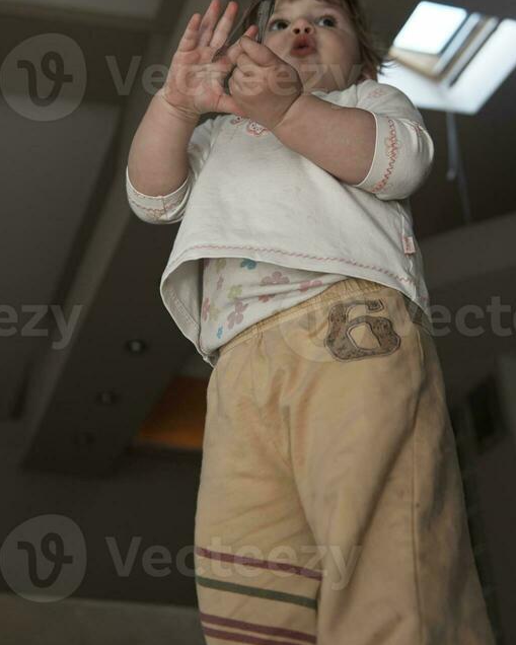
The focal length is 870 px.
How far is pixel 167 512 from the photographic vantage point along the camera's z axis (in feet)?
15.8

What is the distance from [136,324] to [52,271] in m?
0.45

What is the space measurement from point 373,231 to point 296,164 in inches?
4.7

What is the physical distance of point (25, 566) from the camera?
14.2 feet

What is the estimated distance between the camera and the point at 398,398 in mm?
777

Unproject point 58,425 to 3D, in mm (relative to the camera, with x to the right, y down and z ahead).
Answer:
(-927, 479, 4109)

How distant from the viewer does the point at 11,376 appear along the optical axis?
14.3 feet

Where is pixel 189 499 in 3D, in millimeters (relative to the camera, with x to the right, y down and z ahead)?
(-383, 987, 4891)

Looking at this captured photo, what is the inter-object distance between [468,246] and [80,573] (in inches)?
98.0

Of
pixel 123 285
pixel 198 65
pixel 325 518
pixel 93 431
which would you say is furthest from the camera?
pixel 93 431

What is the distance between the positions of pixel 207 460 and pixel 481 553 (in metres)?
3.19

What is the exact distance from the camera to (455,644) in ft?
2.29

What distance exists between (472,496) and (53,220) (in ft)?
7.13

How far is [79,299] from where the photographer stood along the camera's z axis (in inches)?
129

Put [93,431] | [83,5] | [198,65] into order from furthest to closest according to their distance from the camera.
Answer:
[93,431]
[83,5]
[198,65]

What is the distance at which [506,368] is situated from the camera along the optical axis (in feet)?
12.5

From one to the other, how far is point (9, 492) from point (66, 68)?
268cm

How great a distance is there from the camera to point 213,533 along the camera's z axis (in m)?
0.83

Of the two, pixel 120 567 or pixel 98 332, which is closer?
pixel 98 332

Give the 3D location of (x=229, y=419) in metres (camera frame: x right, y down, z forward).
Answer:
(-0.03, 0.09, 0.85)

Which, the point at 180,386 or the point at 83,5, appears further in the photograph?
the point at 180,386

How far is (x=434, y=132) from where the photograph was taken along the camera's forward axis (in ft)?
10.8

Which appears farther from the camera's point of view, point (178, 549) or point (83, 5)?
point (178, 549)
